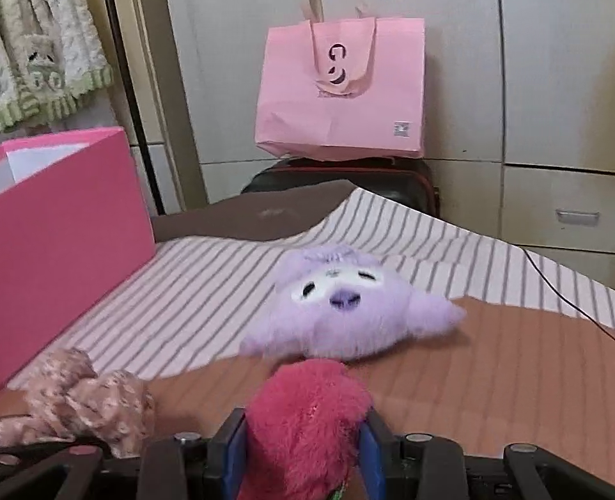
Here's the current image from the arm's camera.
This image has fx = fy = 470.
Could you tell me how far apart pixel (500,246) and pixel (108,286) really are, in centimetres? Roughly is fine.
29 cm
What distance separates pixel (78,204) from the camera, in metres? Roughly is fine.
0.30 m
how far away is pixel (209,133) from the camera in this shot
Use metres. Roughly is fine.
1.10 m
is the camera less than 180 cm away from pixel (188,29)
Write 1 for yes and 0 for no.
1
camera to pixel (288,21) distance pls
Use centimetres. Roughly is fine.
92 cm
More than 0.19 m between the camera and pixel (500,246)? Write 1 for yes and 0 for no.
1
